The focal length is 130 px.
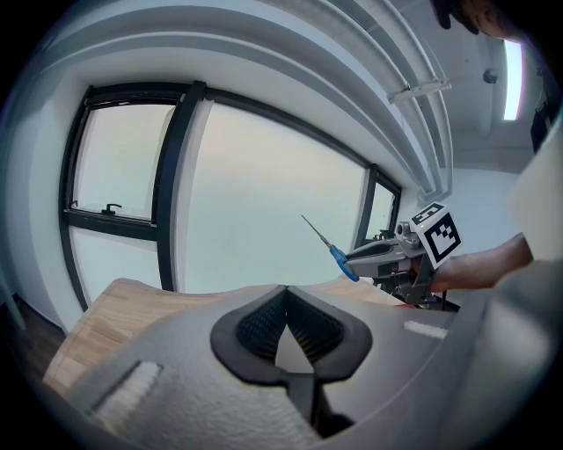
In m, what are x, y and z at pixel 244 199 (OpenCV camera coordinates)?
(-0.245, -0.144, 0.818)

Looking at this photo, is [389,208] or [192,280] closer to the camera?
[192,280]

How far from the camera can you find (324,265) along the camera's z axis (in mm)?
1233

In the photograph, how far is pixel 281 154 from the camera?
0.864m

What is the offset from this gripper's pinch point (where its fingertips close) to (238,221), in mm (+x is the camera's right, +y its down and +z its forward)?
(-294, -63, 714)

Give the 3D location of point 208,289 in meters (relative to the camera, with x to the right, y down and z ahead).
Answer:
(-0.532, 0.475, 0.805)

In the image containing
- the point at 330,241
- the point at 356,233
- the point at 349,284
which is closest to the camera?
the point at 349,284

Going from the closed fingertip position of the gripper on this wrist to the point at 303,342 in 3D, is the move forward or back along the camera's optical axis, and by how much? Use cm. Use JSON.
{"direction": "back", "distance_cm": 3.3}

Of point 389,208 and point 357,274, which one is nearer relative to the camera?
point 357,274

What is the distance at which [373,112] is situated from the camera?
727 millimetres

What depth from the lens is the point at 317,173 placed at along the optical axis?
1014mm

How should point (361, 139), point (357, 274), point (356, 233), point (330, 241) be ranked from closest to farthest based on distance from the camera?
point (357, 274), point (361, 139), point (330, 241), point (356, 233)

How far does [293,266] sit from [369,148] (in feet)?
3.981

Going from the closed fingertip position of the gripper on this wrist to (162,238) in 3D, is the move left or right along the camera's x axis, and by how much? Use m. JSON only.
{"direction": "left", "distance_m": 0.654}

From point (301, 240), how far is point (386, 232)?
0.878m

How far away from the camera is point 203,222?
737mm

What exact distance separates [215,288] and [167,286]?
12.80 inches

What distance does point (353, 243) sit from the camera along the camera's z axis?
1363 millimetres

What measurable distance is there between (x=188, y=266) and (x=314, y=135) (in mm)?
1297

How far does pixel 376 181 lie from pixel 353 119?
929 mm

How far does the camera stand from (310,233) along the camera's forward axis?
1087mm

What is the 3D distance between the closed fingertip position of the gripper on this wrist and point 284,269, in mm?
981

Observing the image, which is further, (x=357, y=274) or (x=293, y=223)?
(x=293, y=223)

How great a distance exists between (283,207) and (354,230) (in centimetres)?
90.6

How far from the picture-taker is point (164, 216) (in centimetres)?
55.2

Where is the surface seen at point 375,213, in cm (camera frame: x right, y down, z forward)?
(111.0, -11.4, 142.4)

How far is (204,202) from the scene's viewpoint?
72.0 centimetres
